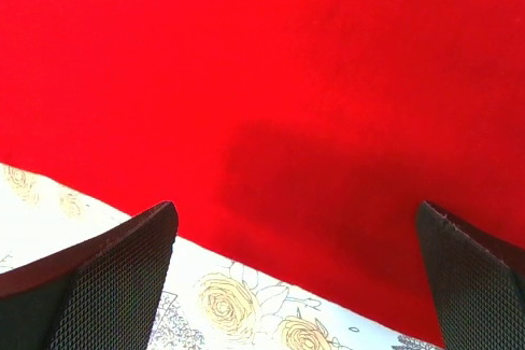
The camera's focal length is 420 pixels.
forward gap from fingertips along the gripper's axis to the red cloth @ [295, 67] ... 1.8 inches
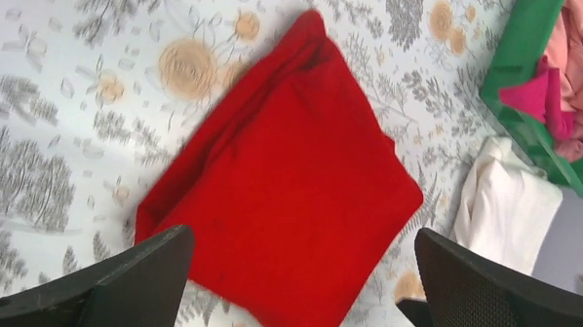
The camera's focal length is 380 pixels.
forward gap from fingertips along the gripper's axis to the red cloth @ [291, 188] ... 4.0 inches
